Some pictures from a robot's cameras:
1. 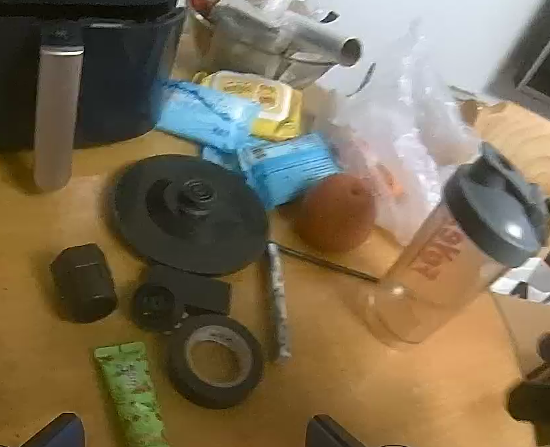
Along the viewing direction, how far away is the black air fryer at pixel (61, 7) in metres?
It's 0.376m away.
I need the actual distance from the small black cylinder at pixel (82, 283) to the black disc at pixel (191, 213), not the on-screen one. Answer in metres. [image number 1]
approx 0.132m
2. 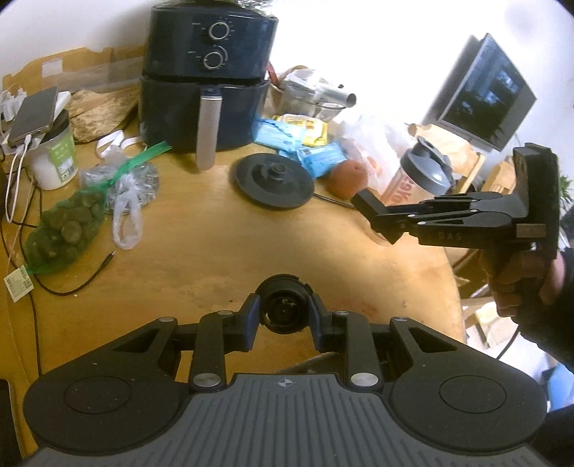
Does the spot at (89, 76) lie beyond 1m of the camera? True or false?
False
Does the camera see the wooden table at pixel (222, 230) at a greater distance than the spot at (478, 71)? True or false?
False
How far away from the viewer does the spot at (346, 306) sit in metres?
Close to 0.378m.
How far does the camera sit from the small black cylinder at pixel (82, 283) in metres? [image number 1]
It's 0.333m away.
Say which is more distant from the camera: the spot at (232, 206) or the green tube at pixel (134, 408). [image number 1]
The spot at (232, 206) lies farther out.
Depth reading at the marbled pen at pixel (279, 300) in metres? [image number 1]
0.422m from the camera.
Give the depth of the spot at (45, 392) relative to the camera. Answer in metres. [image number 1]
I'd say 0.301m.
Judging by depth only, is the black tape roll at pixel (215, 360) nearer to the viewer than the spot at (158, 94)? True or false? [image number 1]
True
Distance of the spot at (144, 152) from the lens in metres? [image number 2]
The spot at (144, 152) sits about 0.393m away.
